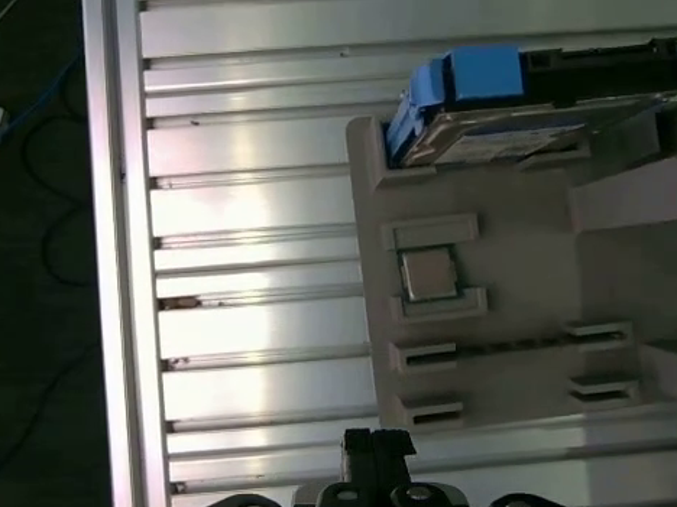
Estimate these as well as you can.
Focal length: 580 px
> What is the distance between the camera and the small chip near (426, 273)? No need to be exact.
0.36 metres
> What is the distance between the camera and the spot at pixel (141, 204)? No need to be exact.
0.37 metres
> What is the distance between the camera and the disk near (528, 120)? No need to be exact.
0.25 metres
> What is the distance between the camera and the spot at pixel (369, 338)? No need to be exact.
0.38 metres
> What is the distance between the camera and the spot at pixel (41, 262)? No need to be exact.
1.19 metres
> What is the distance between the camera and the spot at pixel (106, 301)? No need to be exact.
0.37 metres
